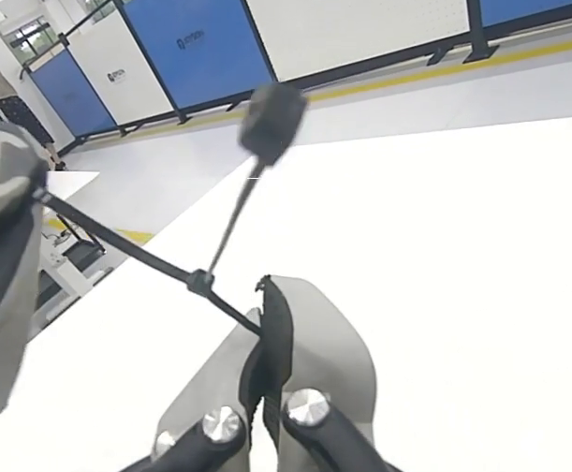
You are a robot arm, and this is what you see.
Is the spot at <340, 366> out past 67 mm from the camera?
Yes
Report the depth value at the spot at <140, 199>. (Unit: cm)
270 cm
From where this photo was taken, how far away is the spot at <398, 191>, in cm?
42 cm
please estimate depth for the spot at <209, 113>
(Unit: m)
3.41 m
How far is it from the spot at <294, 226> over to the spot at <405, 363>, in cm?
22 cm
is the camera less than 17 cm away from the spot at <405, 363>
No
